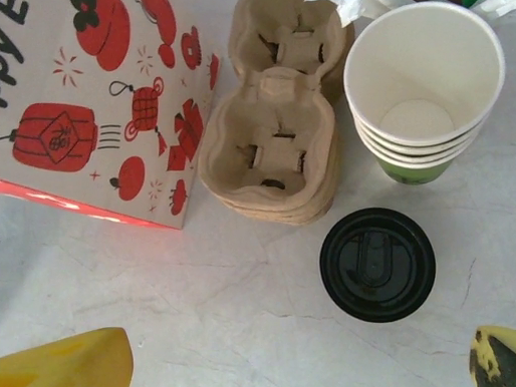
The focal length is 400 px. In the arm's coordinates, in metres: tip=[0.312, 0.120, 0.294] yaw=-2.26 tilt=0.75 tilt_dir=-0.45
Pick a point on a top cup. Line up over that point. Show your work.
Top cup: at (426, 66)
Spot straight below the gripper: (363, 318)
Gap right in the picture ≈ 0.059 m
Gap up in the picture ≈ 0.177 m
Picture right, in the arm's axes = (cos(yaw), sin(yaw)) = (cos(-2.26), sin(-2.26)) = (-0.636, -0.772)
Picture up, in the arm's axes = (-sin(yaw), cos(yaw)) = (0.772, -0.636)
Move = gap right × picture right + gap up × picture up = 0.059 × (-0.636, -0.772) + 0.177 × (0.772, -0.636) = (0.099, -0.158) m
Goal = tip + move = (0.312, 0.120) + (0.099, -0.158) = (0.411, -0.038) m
Length of the move = √(0.099² + (-0.158)²) = 0.186 m
Lined up already (within 0.02 m)? 0.186 ≥ 0.02, so no
